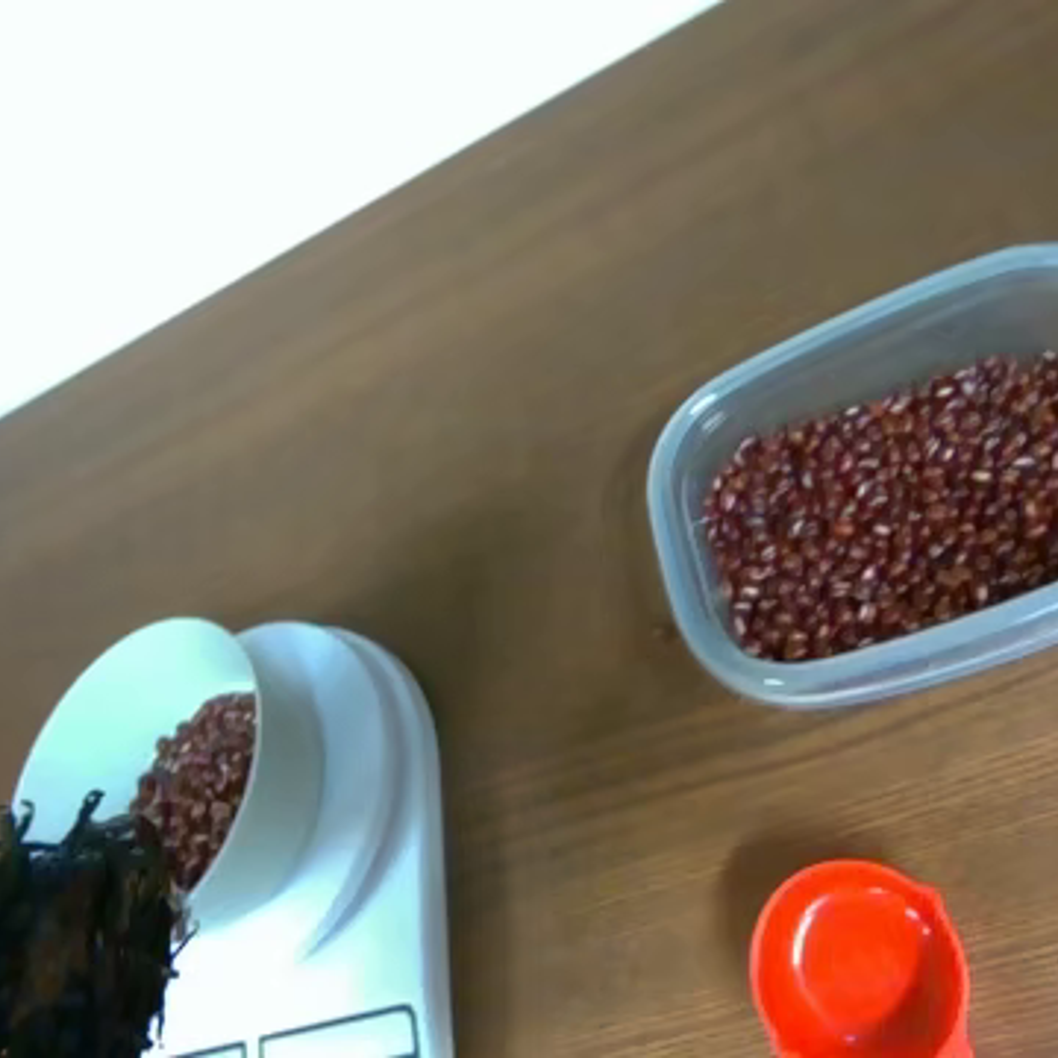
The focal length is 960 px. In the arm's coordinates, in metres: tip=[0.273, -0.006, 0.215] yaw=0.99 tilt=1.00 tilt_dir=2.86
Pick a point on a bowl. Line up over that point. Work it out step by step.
Bowl: pixel (1053, 295)
Where the gripper would land: (950, 995)
Offset right in the picture ≈ 0.064 m
Offset up in the picture ≈ 0.189 m
Picture right, in the arm's axes = (cos(yaw), sin(yaw)) = (cos(0.99), sin(0.99)) = (0.549, 0.836)
Picture up, in the arm's axes = (-sin(yaw), cos(yaw)) = (-0.836, 0.549)
Move = offset right × picture right + offset up × picture up = 0.064 × (0.549, 0.836) + 0.189 × (-0.836, 0.549) = (-0.123, 0.157) m
Target = tip + move = (0.273, -0.006) + (-0.123, 0.157) = (0.150, 0.151) m
Length of the move = √((-0.123)² + 0.157²) = 0.199 m
Lined up to begin with (within 0.02 m)? 0.199 ≥ 0.02, so no
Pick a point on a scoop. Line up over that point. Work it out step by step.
Scoop: pixel (859, 959)
Where the gripper would land: (950, 995)
Offset right in the picture ≈ -0.026 m
Offset up in the picture ≈ 0.010 m
Picture right, in the arm's axes = (cos(yaw), sin(yaw)) = (cos(0.99), sin(0.99)) = (0.549, 0.836)
Picture up, in the arm's axes = (-sin(yaw), cos(yaw)) = (-0.836, 0.549)
Move = offset right × picture right + offset up × picture up = -0.026 × (0.549, 0.836) + 0.010 × (-0.836, 0.549) = (-0.023, -0.016) m
Target = tip + move = (0.273, -0.006) + (-0.023, -0.016) = (0.250, -0.022) m
Length of the move = √((-0.023)² + (-0.016)²) = 0.028 m
Lined up to begin with (within 0.02 m)? 0.028 ≥ 0.02, so no
